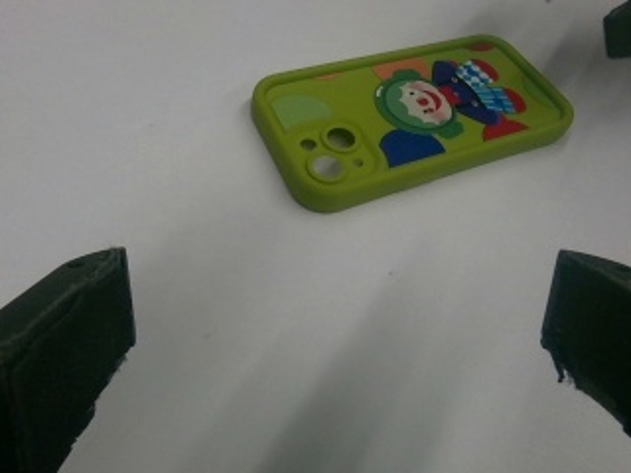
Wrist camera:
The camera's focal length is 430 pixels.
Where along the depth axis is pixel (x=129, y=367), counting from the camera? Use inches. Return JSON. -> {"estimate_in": 5.4}
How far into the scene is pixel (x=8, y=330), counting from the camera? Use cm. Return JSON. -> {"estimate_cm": 5.9}
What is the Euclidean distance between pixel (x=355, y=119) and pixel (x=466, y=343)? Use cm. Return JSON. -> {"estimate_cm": 10.7}
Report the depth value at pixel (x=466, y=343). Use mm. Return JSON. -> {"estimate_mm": 158}
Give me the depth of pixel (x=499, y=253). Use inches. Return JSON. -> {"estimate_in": 7.1}
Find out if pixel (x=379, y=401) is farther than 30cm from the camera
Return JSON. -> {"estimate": false}
